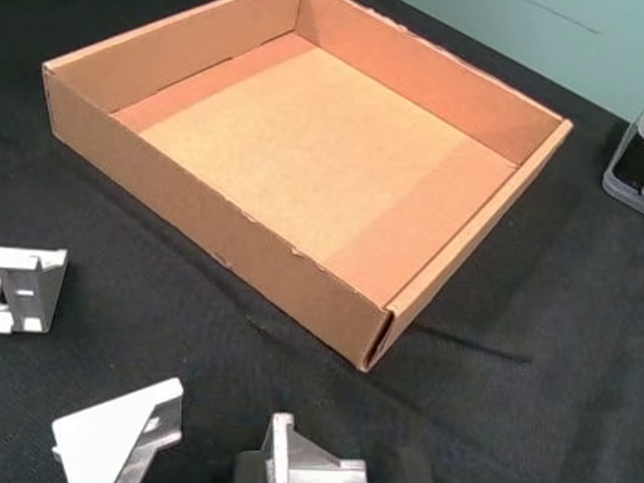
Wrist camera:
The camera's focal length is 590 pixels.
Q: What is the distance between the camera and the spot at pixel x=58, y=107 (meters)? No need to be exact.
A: 0.28 m.
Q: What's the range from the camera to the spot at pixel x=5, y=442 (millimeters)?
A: 188 mm.
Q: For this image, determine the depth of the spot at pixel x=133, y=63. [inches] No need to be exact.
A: 12 in.
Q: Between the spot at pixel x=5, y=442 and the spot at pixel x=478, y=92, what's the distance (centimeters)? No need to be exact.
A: 31 cm.
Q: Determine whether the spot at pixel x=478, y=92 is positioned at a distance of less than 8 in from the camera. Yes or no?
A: No.
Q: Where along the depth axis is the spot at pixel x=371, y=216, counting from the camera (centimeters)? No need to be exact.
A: 31 cm.
